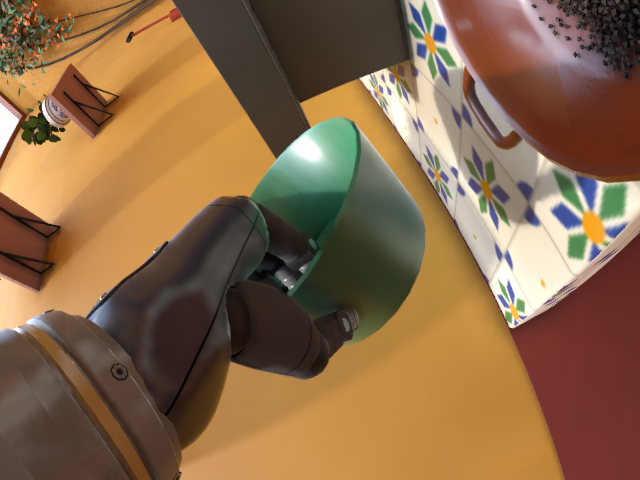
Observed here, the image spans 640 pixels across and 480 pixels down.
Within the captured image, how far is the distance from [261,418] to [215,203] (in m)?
0.410

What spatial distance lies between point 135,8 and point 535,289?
2.846 meters

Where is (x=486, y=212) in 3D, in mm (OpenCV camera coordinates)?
(180, -30, 326)

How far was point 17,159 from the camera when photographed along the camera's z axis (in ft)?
4.921

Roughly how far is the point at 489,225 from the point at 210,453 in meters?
0.510

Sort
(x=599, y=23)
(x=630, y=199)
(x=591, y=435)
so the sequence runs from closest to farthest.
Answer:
(x=599, y=23) < (x=630, y=199) < (x=591, y=435)

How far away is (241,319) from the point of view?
0.310ft

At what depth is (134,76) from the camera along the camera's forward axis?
1172mm

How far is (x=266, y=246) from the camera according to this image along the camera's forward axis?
13.0 cm

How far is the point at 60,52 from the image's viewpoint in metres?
1.772

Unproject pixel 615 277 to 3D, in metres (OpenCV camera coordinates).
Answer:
(0.435, 0.055, 0.346)

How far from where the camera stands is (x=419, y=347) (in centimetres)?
41.1

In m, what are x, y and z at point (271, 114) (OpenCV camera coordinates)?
(-0.048, -0.123, 0.306)

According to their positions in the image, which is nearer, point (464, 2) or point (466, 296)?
point (464, 2)

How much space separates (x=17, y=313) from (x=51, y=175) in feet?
2.036

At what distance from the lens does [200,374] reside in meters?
0.072

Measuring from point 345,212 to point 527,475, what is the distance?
1.391 feet

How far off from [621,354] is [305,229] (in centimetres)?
46.3

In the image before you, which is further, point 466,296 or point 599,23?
point 466,296

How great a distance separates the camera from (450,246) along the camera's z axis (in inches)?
18.02

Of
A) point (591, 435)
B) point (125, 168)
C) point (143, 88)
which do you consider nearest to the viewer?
point (591, 435)

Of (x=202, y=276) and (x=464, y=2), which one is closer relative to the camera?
(x=202, y=276)

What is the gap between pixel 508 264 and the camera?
0.315 meters
